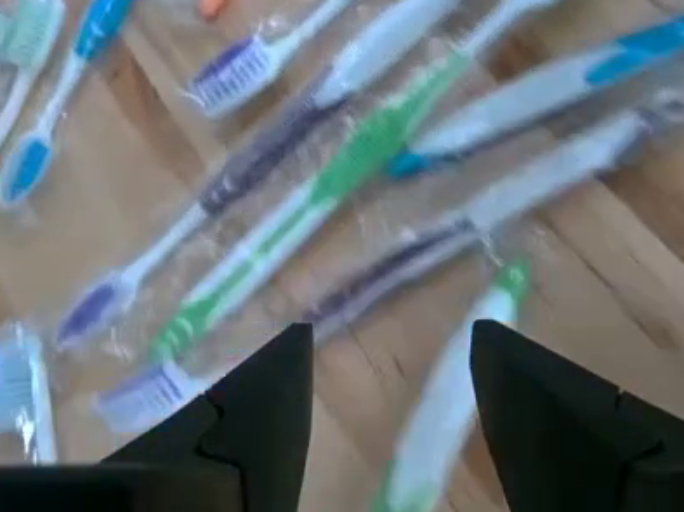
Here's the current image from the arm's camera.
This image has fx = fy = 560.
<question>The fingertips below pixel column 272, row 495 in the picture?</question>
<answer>No.</answer>
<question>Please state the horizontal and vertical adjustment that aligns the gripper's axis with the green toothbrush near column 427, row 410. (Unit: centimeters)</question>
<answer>Right by 1.0 centimeters, down by 3.6 centimeters.</answer>
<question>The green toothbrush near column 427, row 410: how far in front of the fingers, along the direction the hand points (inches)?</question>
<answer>1.0 inches.</answer>
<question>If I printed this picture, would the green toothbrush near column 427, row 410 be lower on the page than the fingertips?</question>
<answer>Yes.</answer>
